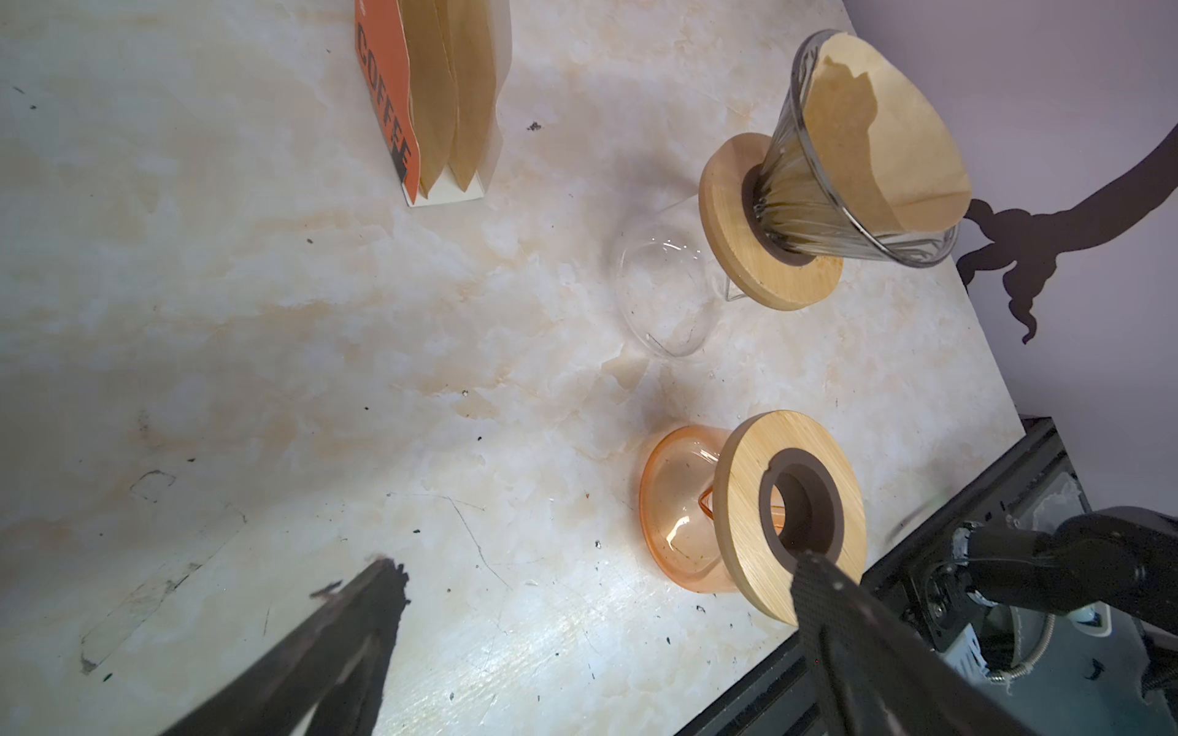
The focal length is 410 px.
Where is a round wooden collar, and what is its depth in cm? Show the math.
Pixel: (787, 279)
Edge pixels: (716, 152), (807, 305)
Size in the image = sqrt((807 - 716)^2 + (305 - 152)^2) = 178 px
Actual size ≈ 9.2 cm
Depth = focal length * actual size / size in the image = 410 * 9.2 / 178 = 21.2 cm
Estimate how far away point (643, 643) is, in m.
0.27
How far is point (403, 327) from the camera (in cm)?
25.1
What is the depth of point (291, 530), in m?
0.21
